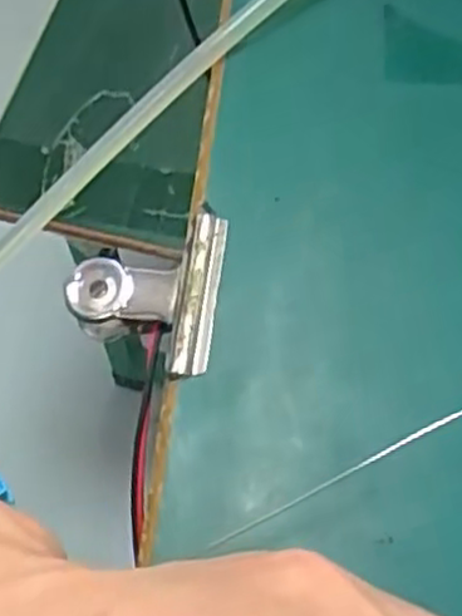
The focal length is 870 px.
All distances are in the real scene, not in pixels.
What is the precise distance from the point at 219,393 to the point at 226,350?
0.01 meters

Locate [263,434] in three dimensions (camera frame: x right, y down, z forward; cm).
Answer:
(0.9, 3.4, 23.4)

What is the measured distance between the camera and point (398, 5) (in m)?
0.30

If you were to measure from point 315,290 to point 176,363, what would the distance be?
1.82 inches

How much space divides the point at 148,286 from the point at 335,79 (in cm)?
9.6

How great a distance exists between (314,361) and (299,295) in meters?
0.02

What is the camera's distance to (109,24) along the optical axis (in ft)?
2.24

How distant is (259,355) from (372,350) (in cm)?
3.1

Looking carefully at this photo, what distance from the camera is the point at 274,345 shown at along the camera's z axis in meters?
0.24

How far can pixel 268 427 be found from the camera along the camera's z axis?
0.23m

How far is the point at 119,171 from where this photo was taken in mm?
671

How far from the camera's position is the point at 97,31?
687 millimetres

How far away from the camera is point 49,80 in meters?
0.69

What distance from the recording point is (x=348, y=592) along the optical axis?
150 mm

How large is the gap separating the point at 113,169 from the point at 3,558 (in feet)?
1.68

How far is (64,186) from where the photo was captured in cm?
28.7

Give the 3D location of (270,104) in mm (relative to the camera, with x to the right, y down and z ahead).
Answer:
(13, -66, 286)

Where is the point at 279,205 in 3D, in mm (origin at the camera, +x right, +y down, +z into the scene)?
(15, -31, 265)

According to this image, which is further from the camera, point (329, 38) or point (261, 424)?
point (329, 38)
